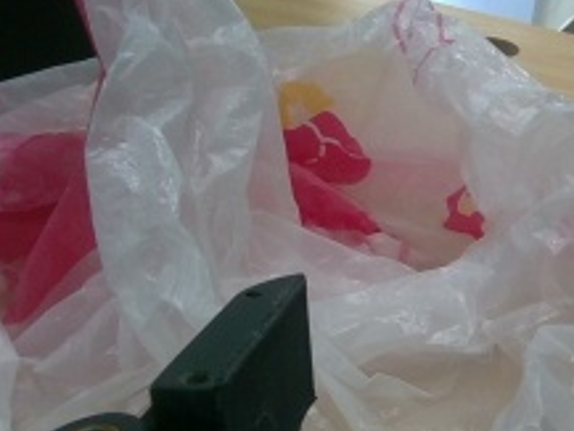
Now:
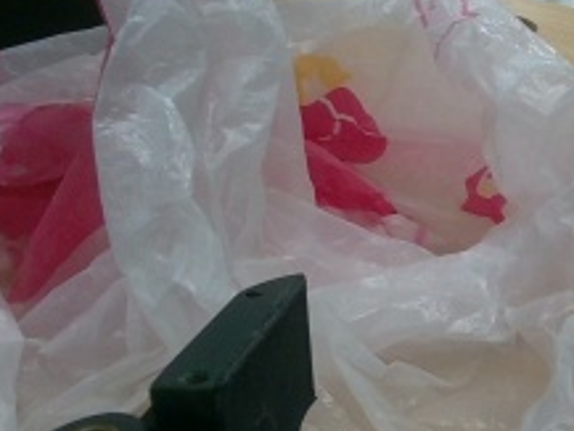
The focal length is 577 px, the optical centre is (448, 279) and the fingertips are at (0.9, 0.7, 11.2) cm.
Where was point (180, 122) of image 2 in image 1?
[167, 150]
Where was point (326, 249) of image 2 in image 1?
[311, 267]
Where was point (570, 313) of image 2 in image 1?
[542, 323]
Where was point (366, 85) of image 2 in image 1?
[349, 110]
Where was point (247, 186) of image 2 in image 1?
[233, 208]
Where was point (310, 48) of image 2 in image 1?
[295, 76]
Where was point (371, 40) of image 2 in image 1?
[353, 67]
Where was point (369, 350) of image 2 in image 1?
[351, 363]
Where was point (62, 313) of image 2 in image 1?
[55, 332]
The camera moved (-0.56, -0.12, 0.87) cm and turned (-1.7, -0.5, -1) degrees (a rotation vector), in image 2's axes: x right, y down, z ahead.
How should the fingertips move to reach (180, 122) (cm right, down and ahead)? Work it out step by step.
Match in image 1: (167, 150)
Lens distortion: small
Without the rotation = (167, 150) rotated by (1.7, 0.5, 1) degrees = (174, 128)
Parallax in x = 174 - 180 = -6 px, too small to triangulate
Estimated depth ≈ 14.3 cm
Right of the camera = (x - centre x) * depth / focal length = (180 - 448) * 14.3 / 577 = -6.6 cm
Down from the camera = (y - centre y) * depth / focal length = (122 - 279) * 14.3 / 577 = -3.9 cm
Offset = (right, down, depth) - fingertips = (-6.6, -3.9, 14.3) - (0.9, 0.7, 11.2) = (-7.5, -4.6, 3.1) cm
Between the fingers? no
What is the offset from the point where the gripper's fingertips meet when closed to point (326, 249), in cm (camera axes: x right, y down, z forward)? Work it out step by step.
Match in image 1: (311, 267)
Lens distortion: small
Without the rotation = (311, 267) rotated by (1.7, 0.5, 1) degrees = (317, 248)
Parallax in x = 317 - 326 = -9 px, too small to triangulate
Estimated depth ≈ 21.5 cm
Right of the camera = (x - centre x) * depth / focal length = (326 - 448) * 21.5 / 577 = -4.5 cm
Down from the camera = (y - centre y) * depth / focal length = (249 - 279) * 21.5 / 577 = -1.1 cm
Offset = (right, down, depth) - fingertips = (-4.5, -1.1, 21.5) - (0.9, 0.7, 11.2) = (-5.4, -1.8, 10.3) cm
Between the fingers? no
